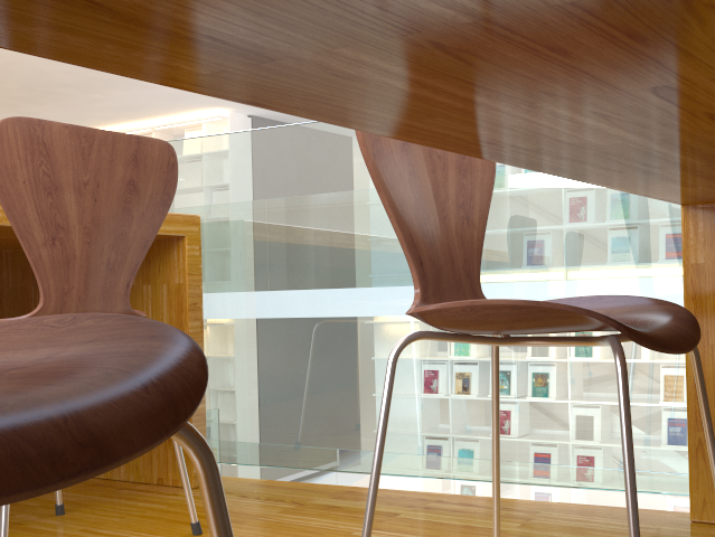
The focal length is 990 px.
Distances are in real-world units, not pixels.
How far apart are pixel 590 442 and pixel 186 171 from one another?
112 cm

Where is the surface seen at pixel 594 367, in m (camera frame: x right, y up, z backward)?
(0.45, -0.19, -1.88)

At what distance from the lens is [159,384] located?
491mm

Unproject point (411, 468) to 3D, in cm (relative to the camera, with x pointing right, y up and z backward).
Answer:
(11, -42, -206)

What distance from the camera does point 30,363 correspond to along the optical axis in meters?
0.57

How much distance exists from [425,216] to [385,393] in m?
0.26

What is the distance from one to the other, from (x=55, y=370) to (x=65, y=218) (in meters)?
1.06

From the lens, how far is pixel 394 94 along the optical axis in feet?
2.40

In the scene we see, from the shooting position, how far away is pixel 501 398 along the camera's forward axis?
1966 mm

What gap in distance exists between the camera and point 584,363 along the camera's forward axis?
6.19ft

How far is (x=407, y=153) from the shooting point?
1336mm

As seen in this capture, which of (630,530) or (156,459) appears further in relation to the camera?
(156,459)

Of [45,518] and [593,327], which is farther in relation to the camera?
[45,518]

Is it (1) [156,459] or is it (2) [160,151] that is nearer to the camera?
(2) [160,151]

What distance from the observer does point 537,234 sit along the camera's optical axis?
1.94 m

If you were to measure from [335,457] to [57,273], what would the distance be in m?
0.84

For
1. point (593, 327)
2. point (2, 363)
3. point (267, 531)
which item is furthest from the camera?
point (267, 531)

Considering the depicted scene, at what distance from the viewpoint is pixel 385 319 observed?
209 centimetres

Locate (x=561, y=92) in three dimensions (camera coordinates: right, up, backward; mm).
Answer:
(151, 130, -740)

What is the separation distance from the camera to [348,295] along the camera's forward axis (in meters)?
2.14

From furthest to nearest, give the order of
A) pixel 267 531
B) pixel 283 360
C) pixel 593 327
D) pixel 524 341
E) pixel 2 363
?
pixel 283 360 > pixel 267 531 > pixel 524 341 > pixel 593 327 > pixel 2 363

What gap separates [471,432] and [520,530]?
320mm

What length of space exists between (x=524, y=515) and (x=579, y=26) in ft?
4.63
